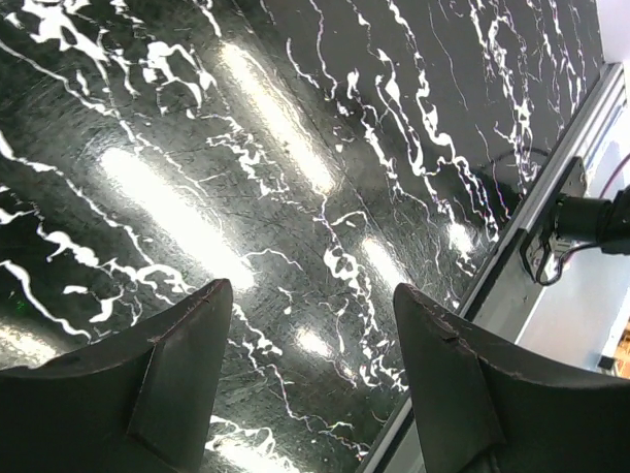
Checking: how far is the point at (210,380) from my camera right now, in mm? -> ~124mm
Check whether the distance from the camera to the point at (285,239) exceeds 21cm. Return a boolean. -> True
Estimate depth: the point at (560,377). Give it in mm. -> ~68mm
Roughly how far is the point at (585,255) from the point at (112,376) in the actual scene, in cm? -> ~80.9cm
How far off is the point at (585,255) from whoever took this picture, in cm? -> ~69.5cm
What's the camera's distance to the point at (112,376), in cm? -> ~6.5cm
